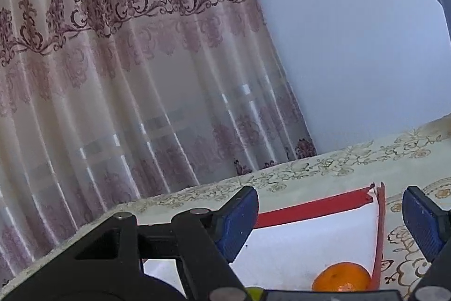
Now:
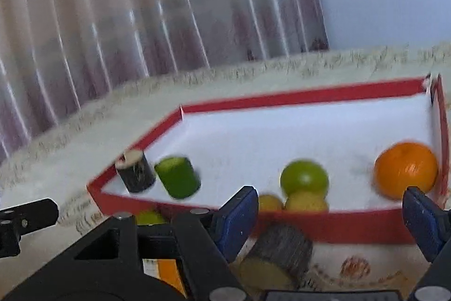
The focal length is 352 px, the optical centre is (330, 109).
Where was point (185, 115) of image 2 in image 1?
hidden
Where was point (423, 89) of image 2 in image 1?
[370, 198]
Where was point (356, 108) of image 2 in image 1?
[310, 225]
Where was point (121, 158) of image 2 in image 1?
hidden
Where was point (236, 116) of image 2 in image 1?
hidden
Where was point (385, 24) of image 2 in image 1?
[362, 114]
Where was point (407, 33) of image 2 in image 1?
[384, 119]
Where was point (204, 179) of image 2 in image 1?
out of view
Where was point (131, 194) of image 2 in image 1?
out of view
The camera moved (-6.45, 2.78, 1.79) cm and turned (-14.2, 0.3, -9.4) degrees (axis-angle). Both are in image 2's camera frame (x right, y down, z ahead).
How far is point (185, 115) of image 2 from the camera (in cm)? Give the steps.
Same point in image 1: hidden, so can't triangulate
Depth by eye ≈ 43.2 cm
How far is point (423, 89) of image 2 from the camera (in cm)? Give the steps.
Same point in image 1: (370, 198)
Lens distortion: small
With the camera's turn undone = (370, 198) rotated by (14.2, -0.3, 9.4) degrees = (359, 114)
Shift in x = 359 - 423 = -64 px
Pixels from centre = 359 - 330 = 29 px
Depth = (focal length × move right - pixels from centre × move ahead) / shift = (352 × (-6.45) - 29 × 1.79) / (-64) = (-2270.4 - 51.91) / (-64) = -2322.31 / (-64) = 36.3 cm
